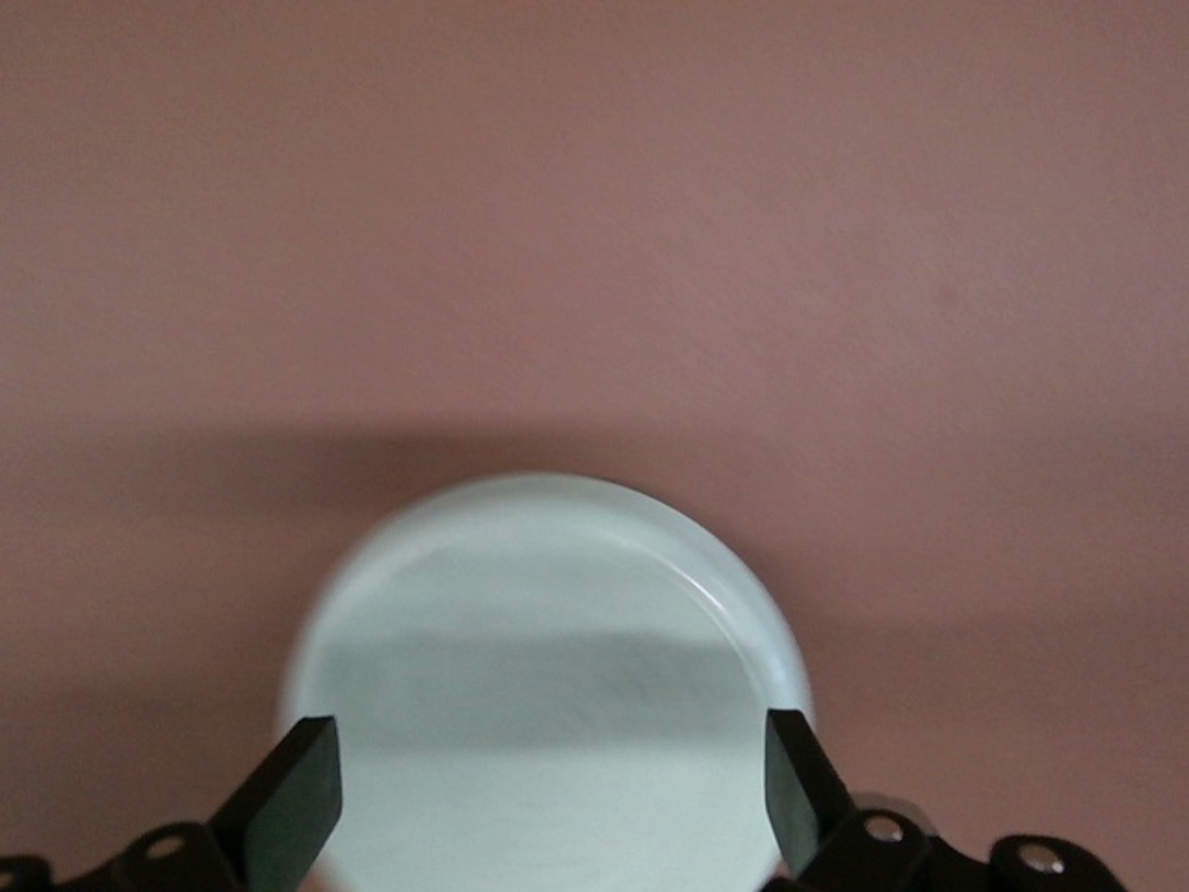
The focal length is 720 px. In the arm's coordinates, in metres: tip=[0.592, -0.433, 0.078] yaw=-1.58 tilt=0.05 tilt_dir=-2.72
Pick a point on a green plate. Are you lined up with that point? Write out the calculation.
Green plate: at (539, 632)
Where the gripper would land: (564, 612)
Error right in the image ≈ -0.008 m
Error up in the image ≈ -0.007 m
Image right, in the arm's axes = (cos(yaw), sin(yaw)) = (cos(-1.58), sin(-1.58)) = (-0.009, -1.000)
Image up, in the arm's axes = (-sin(yaw), cos(yaw)) = (1.000, -0.009)
Move = error right · image right + error up · image up = -0.008 · (-0.009, -1.000) + (-0.007) · (1.000, -0.009) = (-0.007, 0.008) m
Target = tip + move = (0.592, -0.433) + (-0.007, 0.008) = (0.585, -0.425) m
Distance to move = √((-0.007)² + 0.008²) = 0.011 m
Lined up (within 0.02 m)? 0.011 < 0.02, so yes
